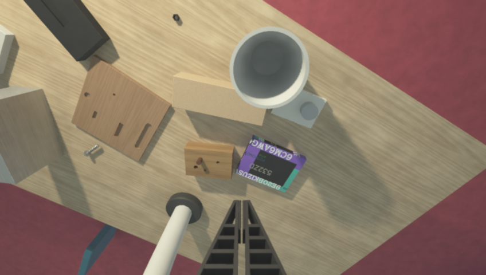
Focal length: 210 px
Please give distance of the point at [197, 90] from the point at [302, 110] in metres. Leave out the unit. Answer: 0.19
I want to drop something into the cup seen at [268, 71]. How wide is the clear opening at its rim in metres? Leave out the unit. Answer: 0.08
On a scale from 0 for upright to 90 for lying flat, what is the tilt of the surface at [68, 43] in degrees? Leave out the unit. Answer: 90
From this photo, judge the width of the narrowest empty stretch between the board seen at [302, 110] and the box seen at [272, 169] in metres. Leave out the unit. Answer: 0.06
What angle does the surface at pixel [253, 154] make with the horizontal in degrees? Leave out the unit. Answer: 0
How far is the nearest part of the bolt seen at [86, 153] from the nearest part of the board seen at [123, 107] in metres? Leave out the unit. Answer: 0.02
